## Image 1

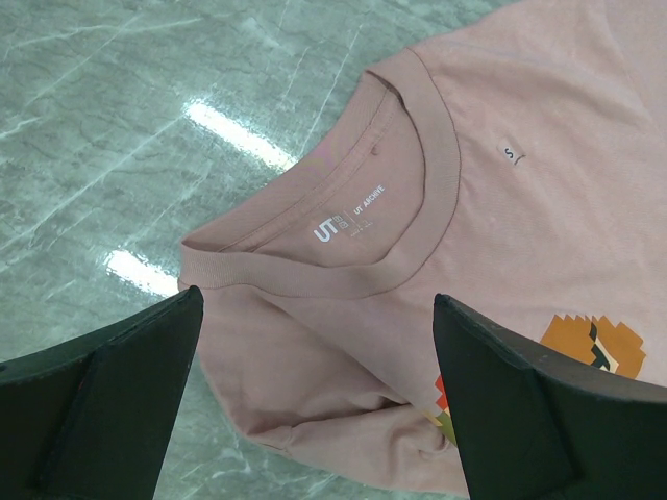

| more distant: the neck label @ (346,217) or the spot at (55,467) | the neck label @ (346,217) |
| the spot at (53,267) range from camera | 227 millimeters |
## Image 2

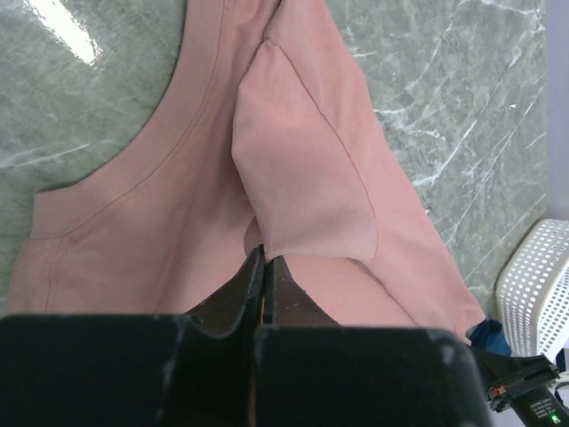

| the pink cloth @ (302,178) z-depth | 223 millimeters |
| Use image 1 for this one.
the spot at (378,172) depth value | 251 millimeters |
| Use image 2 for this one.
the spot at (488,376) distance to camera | 524 millimeters |
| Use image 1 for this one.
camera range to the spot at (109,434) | 90 millimeters |
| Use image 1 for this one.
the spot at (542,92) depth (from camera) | 263 millimeters |
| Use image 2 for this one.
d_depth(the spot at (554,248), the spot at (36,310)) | 400 millimeters |
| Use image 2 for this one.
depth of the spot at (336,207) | 229 millimeters |
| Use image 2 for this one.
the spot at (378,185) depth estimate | 325 millimeters |
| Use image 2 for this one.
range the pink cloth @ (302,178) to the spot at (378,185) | 127 millimeters |
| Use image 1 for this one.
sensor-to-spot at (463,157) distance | 259 millimeters |
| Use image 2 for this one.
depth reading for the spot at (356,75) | 268 millimeters |
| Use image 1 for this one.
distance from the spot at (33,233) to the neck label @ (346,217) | 176 millimeters |
